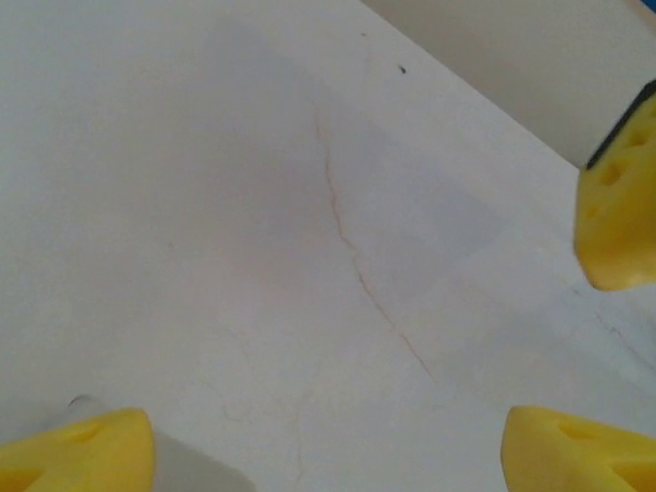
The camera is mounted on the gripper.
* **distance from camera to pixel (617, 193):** 0.13 m
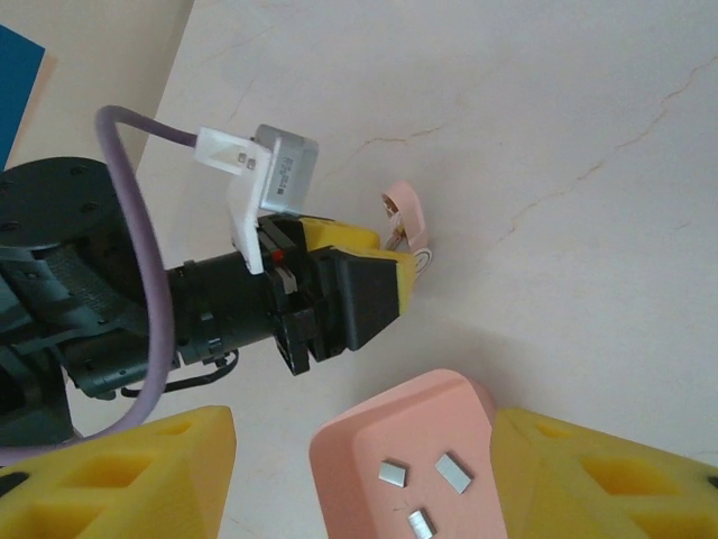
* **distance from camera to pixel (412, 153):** 0.36 m
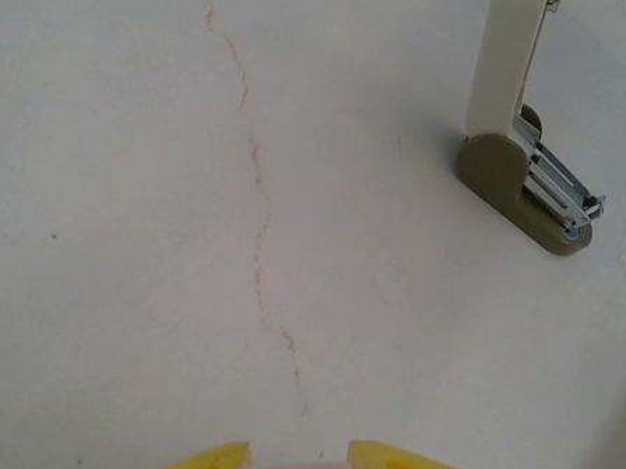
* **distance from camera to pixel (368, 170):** 0.20 m
